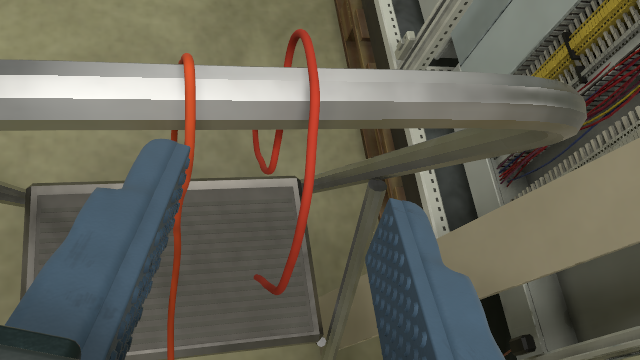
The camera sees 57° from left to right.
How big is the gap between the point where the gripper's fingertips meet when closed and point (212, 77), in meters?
0.10

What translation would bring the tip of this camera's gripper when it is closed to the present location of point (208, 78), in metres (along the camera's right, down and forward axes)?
(-0.034, -0.046, 0.077)

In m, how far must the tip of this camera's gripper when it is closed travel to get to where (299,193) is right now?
0.73

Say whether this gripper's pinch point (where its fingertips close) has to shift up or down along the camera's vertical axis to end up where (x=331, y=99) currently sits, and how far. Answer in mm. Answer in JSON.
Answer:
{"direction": "up", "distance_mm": 39}

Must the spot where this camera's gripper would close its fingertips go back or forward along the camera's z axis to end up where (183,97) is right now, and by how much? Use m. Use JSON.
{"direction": "forward", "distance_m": 0.073}

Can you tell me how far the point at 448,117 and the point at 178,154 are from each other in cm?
15.5

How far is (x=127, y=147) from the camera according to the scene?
1.59m

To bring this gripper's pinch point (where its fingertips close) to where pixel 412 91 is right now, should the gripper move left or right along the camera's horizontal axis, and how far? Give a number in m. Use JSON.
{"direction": "right", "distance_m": 0.049}

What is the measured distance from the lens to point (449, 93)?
0.847 feet

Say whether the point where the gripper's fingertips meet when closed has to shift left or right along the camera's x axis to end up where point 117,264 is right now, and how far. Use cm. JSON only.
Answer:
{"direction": "left", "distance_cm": 2.3}

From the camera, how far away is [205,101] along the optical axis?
0.23 metres

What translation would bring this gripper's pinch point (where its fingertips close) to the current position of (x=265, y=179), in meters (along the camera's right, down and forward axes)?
(-0.072, -0.007, 0.727)

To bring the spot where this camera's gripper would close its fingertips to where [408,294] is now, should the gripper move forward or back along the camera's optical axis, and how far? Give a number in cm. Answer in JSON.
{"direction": "back", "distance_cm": 3.1}

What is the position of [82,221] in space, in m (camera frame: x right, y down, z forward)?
(-0.042, 0.007, 0.103)

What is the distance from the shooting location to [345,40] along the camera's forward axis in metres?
1.91

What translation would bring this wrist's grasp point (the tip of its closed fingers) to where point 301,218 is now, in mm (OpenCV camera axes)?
(2, 9, 87)

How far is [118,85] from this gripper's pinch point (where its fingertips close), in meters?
0.10

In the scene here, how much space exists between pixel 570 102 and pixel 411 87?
0.306ft

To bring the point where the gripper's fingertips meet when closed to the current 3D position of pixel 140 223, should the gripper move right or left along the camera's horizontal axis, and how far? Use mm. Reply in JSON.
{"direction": "left", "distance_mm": 23}

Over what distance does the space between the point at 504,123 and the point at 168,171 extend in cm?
19.2
